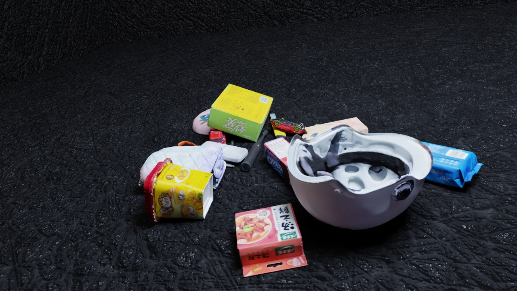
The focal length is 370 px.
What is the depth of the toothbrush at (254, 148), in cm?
101.9
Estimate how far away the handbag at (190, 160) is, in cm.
92.5
